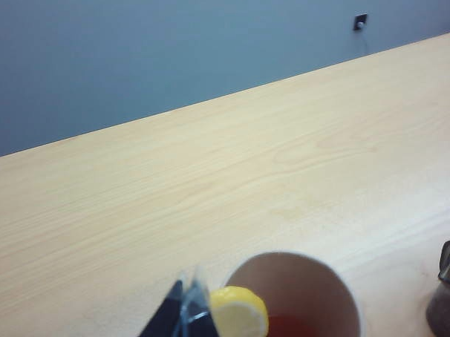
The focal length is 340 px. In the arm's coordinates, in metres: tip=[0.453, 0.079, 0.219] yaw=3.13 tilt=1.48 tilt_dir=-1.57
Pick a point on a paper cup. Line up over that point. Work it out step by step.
Paper cup: at (324, 285)
Going straight down, the gripper lands: below the image
Gap right in the image ≈ 0.058 m
Gap up in the image ≈ 0.065 m
Image right, in the arm's axes = (cos(yaw), sin(yaw)) = (cos(3.13), sin(3.13)) = (-1.000, 0.012)
Image up, in the arm's axes = (-sin(yaw), cos(yaw)) = (-0.012, -1.000)
Move = gap right × image right + gap up × image up = 0.058 × (-1.000, 0.012) + 0.065 × (-0.012, -1.000) = (-0.059, -0.064) m
Target = tip + move = (0.453, 0.079) + (-0.059, -0.064) = (0.394, 0.015) m
Length of the move = √((-0.059)² + (-0.064)²) = 0.087 m
Lined up to begin with (within 0.02 m)? 0.087 ≥ 0.02, so no
